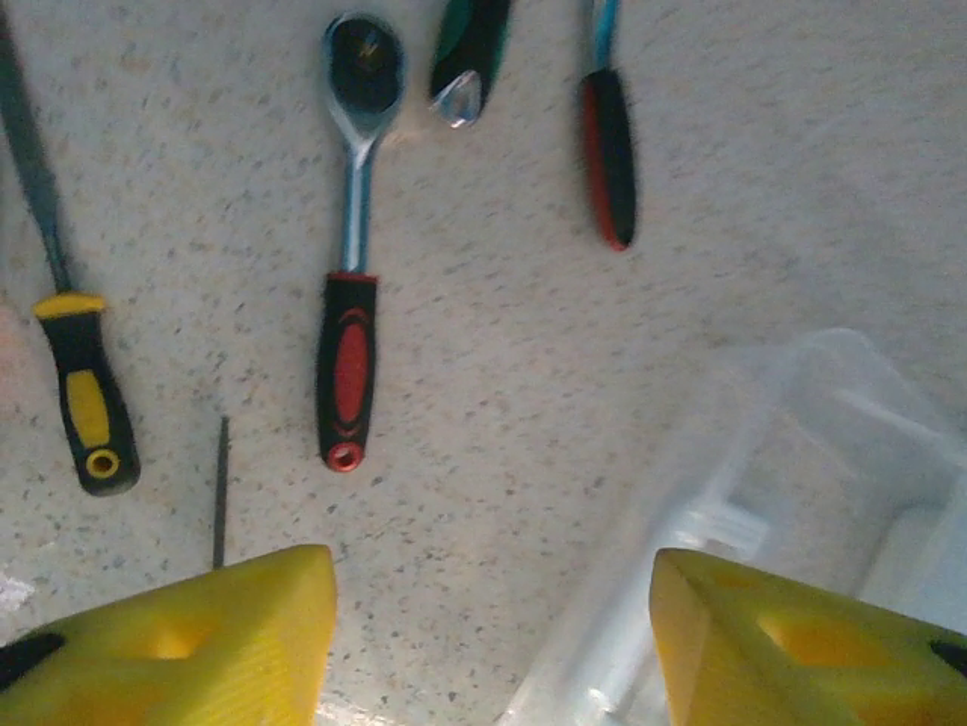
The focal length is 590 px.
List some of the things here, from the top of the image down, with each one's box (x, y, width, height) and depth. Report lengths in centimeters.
1. dark green tool handle: [431, 0, 80, 107]; 19.4 cm
2. red black ratchet wrench: [316, 12, 89, 460]; 18.7 cm
3. dark green tool handle: [316, 272, 62, 201]; 19.1 cm
4. dark green tool handle: [35, 293, 106, 203]; 17.1 cm
5. clear plastic container: [499, 330, 468, 396]; 29.5 cm
6. thin black metal rod: [213, 416, 17, 153]; 19.5 cm

